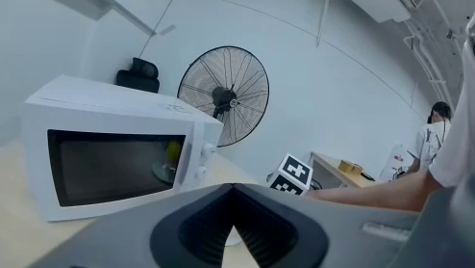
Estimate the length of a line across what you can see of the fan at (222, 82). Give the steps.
Actual size ~ 66.6 cm
Endpoints: (200, 56), (256, 124)
Apparent size = sqrt((256 - 200)**2 + (124 - 56)**2) = 88 px
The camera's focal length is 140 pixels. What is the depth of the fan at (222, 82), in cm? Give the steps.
Depth = focal length * actual size / apparent size = 140 * 66.6 / 88 = 106.0 cm
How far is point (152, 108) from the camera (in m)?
0.302
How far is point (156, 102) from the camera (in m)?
0.378
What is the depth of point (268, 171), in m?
1.768
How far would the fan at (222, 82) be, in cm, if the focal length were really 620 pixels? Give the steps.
Depth = focal length * actual size / apparent size = 620 * 66.6 / 88 = 469.2 cm
